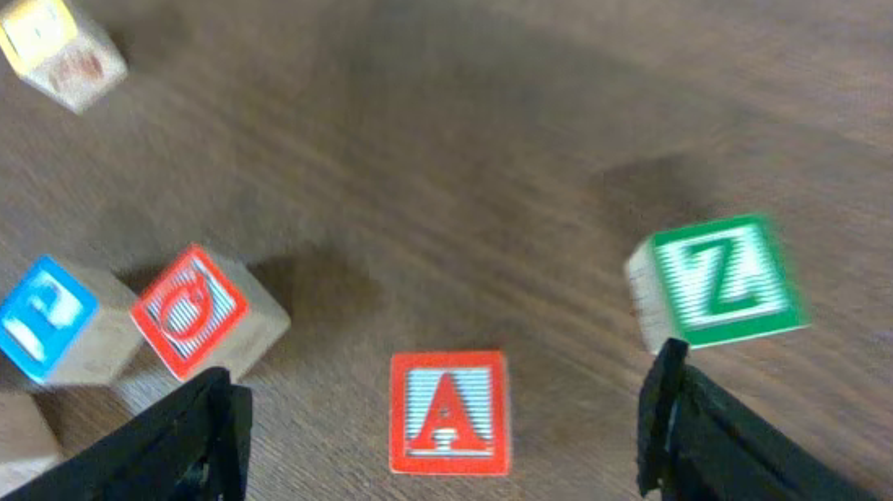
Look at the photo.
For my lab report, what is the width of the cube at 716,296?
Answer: 0.041 m
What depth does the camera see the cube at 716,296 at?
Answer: 0.134 m
